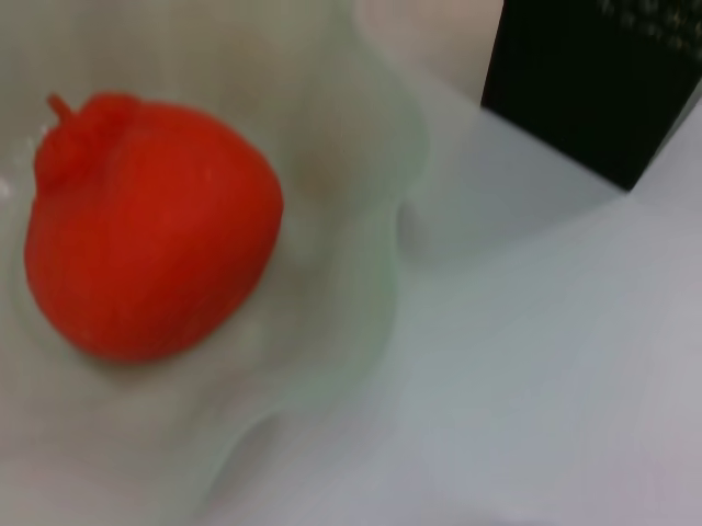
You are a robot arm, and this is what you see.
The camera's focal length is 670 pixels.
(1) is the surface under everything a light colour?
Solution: Yes, it's whitish.
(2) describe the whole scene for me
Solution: A red, rounded object shaped like a fruit with a small stem sits in a pale, wavy-edged dish on the left. A black box-like object is at the top right, with some textured detail near the image edge. Both rest on a whitish surface, and the image is somewhat blurry.
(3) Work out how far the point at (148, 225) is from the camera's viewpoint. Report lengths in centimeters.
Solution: about 19.9 centimetres
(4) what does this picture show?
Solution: A blurry close-up of a red fruit-shaped object in a pale scalloped dish, with a black boxy object nearby on a white surface.
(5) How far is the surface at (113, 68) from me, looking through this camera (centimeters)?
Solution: about 28.3 centimetres
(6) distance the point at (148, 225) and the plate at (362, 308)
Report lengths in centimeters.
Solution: about 9.1 centimetres
